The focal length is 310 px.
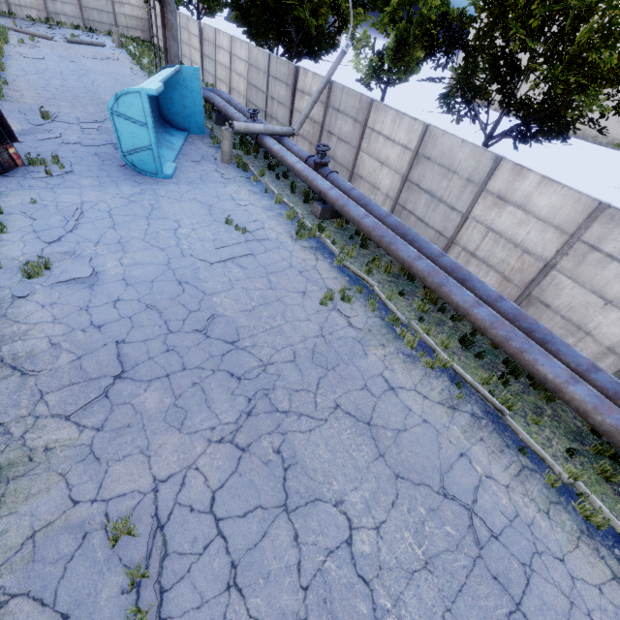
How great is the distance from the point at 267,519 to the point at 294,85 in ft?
59.9

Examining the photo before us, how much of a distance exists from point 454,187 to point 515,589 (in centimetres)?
1015

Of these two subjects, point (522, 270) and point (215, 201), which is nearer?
point (522, 270)

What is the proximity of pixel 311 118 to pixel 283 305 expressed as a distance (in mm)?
12047

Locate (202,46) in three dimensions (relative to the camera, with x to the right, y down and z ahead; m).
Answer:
(-8.31, -20.50, 24.08)

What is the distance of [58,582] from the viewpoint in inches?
144

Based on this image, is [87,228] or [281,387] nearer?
[281,387]

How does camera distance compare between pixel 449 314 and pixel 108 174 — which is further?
pixel 108 174

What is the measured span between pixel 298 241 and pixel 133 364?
6391mm

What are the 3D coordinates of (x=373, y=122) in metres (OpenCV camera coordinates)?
(2.53, -7.47, 12.36)

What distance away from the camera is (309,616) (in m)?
3.93

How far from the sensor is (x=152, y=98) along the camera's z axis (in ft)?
45.3

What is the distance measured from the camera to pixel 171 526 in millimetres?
4293

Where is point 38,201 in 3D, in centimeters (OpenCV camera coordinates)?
(-797, -320, 909)

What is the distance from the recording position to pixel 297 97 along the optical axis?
15953 mm

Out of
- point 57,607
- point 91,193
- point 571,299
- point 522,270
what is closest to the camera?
point 57,607

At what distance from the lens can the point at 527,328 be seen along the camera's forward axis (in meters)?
7.54

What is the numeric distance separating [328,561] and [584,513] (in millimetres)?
4820

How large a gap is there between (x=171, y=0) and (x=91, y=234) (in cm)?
1423

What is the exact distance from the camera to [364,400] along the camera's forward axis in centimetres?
643

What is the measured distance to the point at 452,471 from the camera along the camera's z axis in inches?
223

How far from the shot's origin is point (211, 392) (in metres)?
5.86

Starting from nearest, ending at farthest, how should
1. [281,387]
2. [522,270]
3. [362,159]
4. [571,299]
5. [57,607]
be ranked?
1. [57,607]
2. [281,387]
3. [571,299]
4. [522,270]
5. [362,159]
